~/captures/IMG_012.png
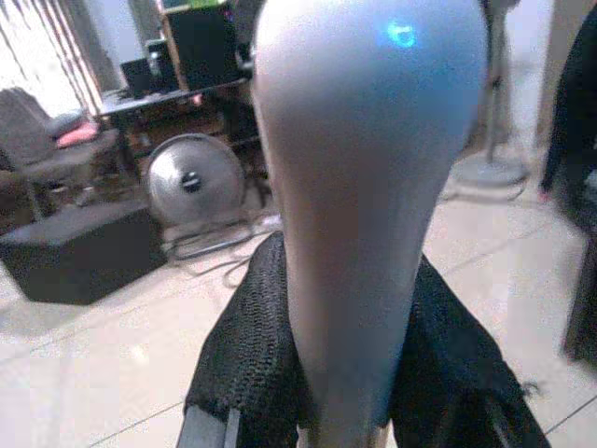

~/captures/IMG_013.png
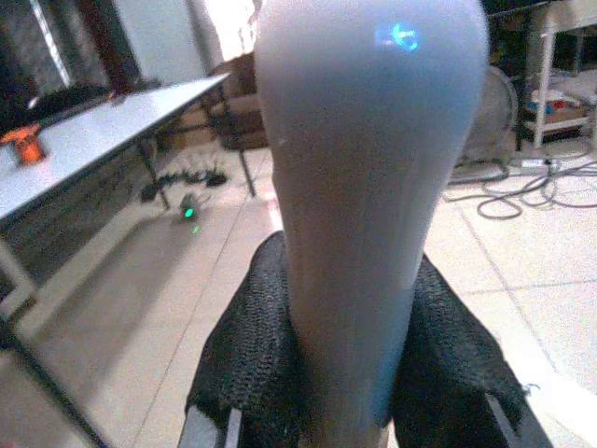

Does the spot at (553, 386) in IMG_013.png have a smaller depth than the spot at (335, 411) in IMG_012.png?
no

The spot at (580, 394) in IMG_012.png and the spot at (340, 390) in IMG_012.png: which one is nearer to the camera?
the spot at (340, 390) in IMG_012.png

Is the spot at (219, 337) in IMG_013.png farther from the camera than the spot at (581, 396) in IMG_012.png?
no

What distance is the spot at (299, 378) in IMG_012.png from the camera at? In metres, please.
0.060 m

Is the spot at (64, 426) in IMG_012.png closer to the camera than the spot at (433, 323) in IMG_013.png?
no

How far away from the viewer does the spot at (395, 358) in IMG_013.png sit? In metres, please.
0.062 m

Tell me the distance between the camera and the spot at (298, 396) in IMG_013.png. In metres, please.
0.062 m

